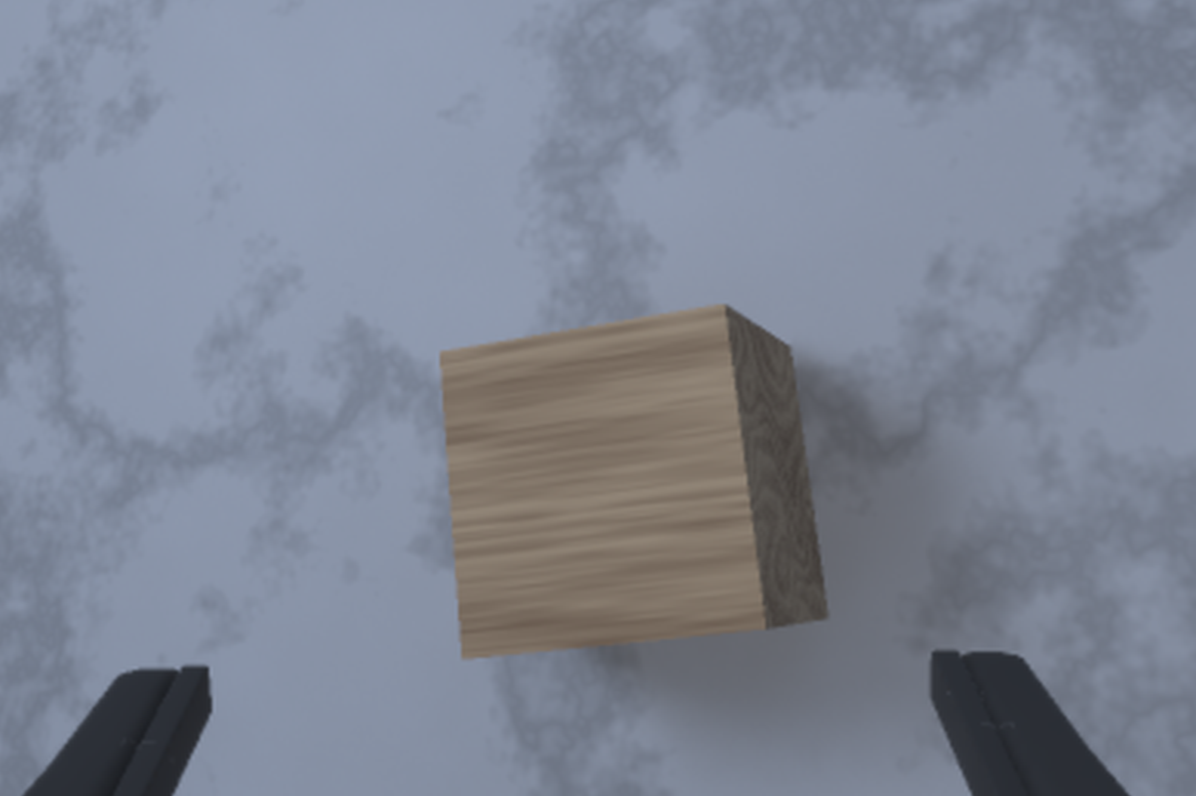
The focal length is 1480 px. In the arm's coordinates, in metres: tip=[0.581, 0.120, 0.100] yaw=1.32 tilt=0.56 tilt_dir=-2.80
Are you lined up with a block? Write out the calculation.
Block: pixel (628, 484)
Going straight down, the gripper lands at: (793, 635)
Gap right in the picture ≈ -0.011 m
Gap up in the picture ≈ 0.018 m
Picture right, in the arm's axes = (cos(yaw), sin(yaw)) = (cos(1.32), sin(1.32)) = (0.248, 0.969)
Picture up, in the arm's axes = (-sin(yaw), cos(yaw)) = (-0.969, 0.248)
Move = gap right × picture right + gap up × picture up = -0.011 × (0.248, 0.969) + 0.018 × (-0.969, 0.248) = (-0.020, -0.006) m
Goal = tip + move = (0.581, 0.120) + (-0.020, -0.006) = (0.561, 0.114) m
Distance to move = √((-0.020)² + (-0.006)²) = 0.021 m
Lined up (within 0.02 m)? 0.021 ≥ 0.02, so no
